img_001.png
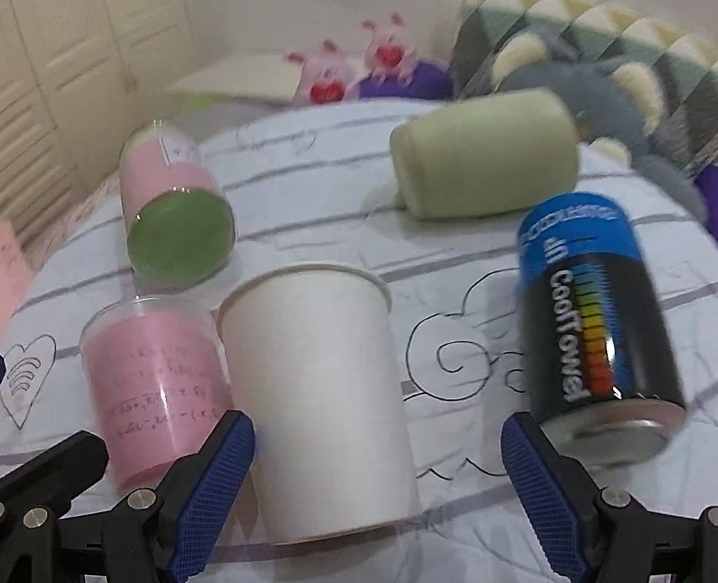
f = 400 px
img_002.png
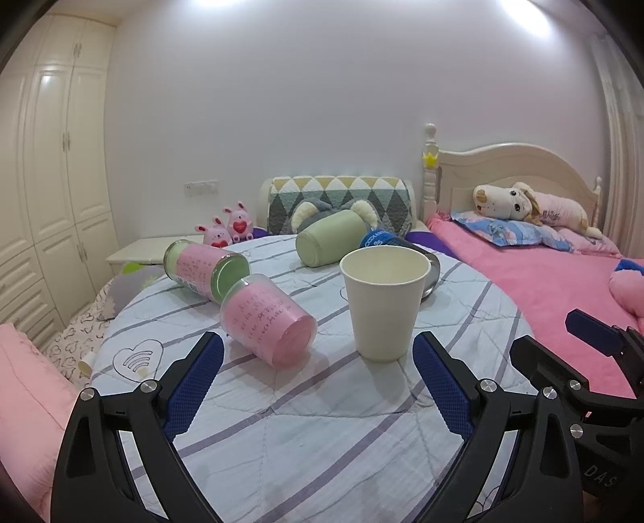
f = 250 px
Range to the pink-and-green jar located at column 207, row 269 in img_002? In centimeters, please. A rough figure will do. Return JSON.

{"estimate_cm": 27}

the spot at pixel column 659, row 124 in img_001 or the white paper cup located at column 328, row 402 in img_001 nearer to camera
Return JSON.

{"estimate": "white paper cup located at column 328, row 402 in img_001"}

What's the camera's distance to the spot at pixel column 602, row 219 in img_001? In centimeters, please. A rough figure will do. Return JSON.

{"estimate_cm": 15}

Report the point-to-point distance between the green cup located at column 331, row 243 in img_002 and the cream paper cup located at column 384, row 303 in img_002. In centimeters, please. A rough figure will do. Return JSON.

{"estimate_cm": 22}

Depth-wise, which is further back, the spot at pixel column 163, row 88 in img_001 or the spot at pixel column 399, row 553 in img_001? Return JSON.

{"estimate": "spot at pixel column 163, row 88 in img_001"}

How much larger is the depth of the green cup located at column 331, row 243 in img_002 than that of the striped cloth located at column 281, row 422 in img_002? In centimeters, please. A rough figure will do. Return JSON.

{"estimate_cm": 23}

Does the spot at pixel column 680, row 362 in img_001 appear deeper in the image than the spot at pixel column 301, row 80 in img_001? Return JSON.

{"estimate": false}

